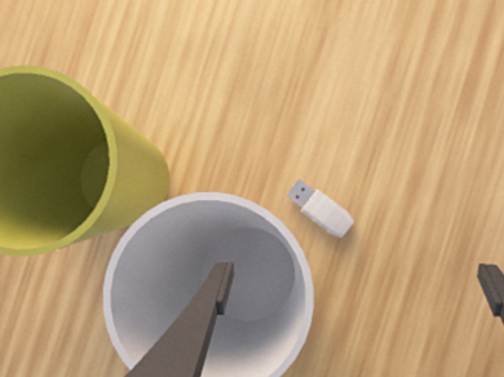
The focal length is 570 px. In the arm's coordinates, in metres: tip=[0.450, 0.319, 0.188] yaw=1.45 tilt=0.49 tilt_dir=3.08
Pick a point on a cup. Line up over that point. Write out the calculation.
Cup: at (181, 264)
Going straight down, the gripper lands at: (350, 246)
Gap right in the picture ≈ -0.087 m
Gap up in the picture ≈ -0.008 m
Picture right, in the arm's axes = (cos(yaw), sin(yaw)) = (cos(1.45), sin(1.45)) = (0.121, 0.993)
Picture up, in the arm's axes = (-sin(yaw), cos(yaw)) = (-0.993, 0.121)
Move = gap right × picture right + gap up × picture up = -0.087 × (0.121, 0.993) + (-0.008) × (-0.993, 0.121) = (-0.003, -0.087) m
Target = tip + move = (0.450, 0.319) + (-0.003, -0.087) = (0.447, 0.232) m
Distance to move = √((-0.003)² + (-0.087)²) = 0.087 m
Lined up to begin with (within 0.02 m)? 0.087 ≥ 0.02, so no
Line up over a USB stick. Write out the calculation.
USB stick: at (321, 208)
Going straight down, the gripper lands at: (350, 246)
Gap right in the picture ≈ -0.017 m
Gap up in the picture ≈ 0.021 m
Picture right, in the arm's axes = (cos(yaw), sin(yaw)) = (cos(1.45), sin(1.45)) = (0.121, 0.993)
Picture up, in the arm's axes = (-sin(yaw), cos(yaw)) = (-0.993, 0.121)
Move = gap right × picture right + gap up × picture up = -0.017 × (0.121, 0.993) + 0.021 × (-0.993, 0.121) = (-0.023, -0.014) m
Target = tip + move = (0.450, 0.319) + (-0.023, -0.014) = (0.427, 0.305) m
Distance to move = √((-0.023)² + (-0.014)²) = 0.027 m
Lined up to begin with (within 0.02 m)? 0.027 ≥ 0.02, so no
